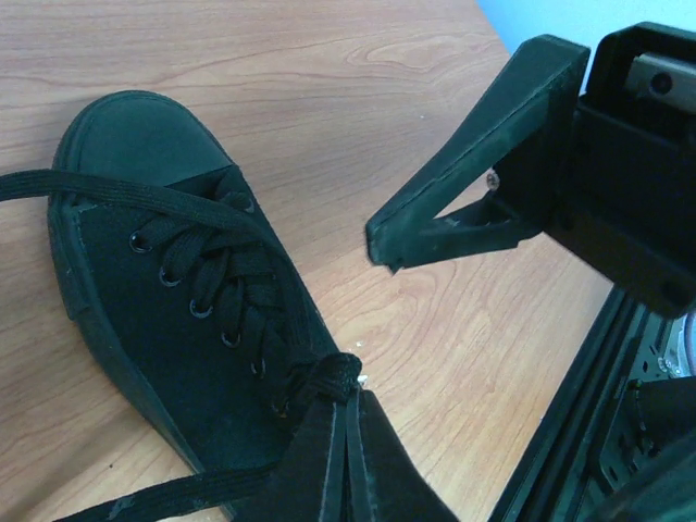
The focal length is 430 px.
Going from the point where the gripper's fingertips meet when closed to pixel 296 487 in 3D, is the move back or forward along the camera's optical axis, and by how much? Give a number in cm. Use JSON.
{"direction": "back", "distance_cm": 3.7}

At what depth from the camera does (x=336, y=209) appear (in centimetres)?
27.7

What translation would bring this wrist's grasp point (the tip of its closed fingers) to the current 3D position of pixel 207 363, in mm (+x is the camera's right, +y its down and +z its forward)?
(-51, 3, 62)

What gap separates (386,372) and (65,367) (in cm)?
16.1

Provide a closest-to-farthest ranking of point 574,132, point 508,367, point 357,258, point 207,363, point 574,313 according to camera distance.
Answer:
point 574,132
point 207,363
point 357,258
point 508,367
point 574,313

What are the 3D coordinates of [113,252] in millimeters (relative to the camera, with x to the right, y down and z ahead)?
(-86, -4, 157)

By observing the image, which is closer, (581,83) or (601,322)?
(581,83)

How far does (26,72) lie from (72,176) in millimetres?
85

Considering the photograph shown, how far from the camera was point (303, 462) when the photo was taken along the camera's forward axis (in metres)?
0.06

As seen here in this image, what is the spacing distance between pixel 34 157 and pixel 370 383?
0.20m

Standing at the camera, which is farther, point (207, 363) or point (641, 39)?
point (207, 363)

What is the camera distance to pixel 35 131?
189 mm

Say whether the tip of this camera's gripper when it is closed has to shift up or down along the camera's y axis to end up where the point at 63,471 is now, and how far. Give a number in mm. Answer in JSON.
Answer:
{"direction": "down", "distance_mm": 41}

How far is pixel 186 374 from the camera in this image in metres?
0.15

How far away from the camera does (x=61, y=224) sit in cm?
15.7

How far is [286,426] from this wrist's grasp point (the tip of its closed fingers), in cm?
6.8

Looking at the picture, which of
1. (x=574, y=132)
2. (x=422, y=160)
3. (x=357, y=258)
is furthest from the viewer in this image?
(x=422, y=160)

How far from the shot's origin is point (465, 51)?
483 mm

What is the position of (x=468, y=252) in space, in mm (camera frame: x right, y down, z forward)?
(41, -3, 140)

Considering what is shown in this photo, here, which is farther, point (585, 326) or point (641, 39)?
point (585, 326)

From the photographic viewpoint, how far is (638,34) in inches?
4.85

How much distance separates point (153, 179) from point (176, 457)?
0.11 metres

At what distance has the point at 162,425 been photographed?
15.5 cm

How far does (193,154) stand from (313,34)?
208mm

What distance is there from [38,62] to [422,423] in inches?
10.89

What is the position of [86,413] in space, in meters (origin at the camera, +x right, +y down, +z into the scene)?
(-0.099, 0.058, 0.162)

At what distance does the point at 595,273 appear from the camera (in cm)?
46.1
